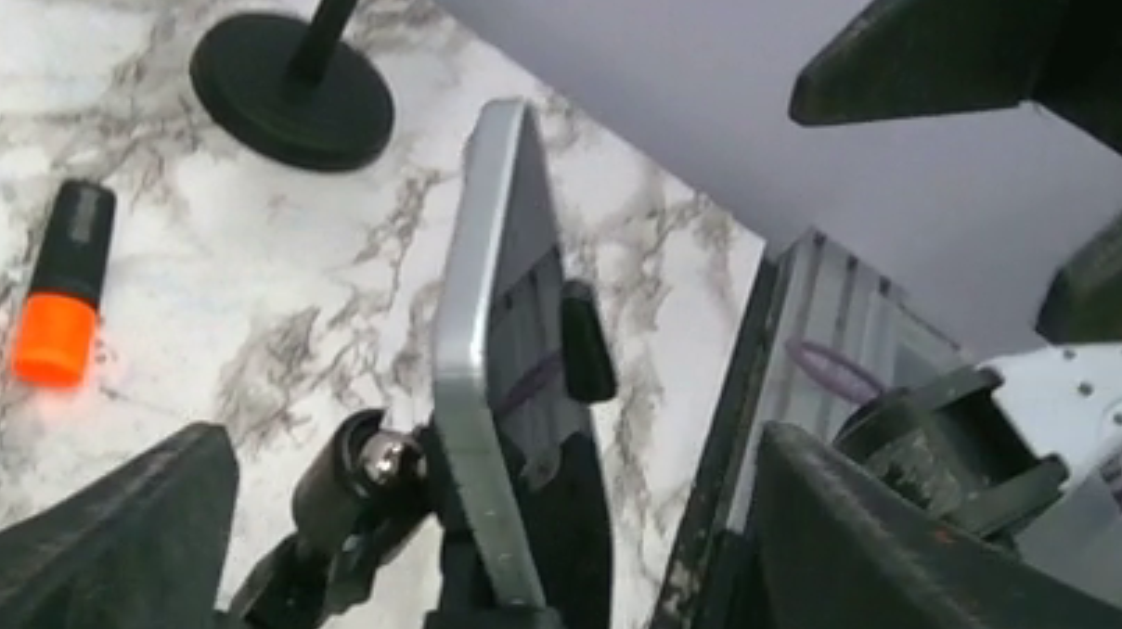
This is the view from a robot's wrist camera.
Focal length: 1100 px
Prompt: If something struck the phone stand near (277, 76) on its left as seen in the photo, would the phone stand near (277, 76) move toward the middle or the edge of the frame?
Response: the middle

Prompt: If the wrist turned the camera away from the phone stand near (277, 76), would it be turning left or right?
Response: right

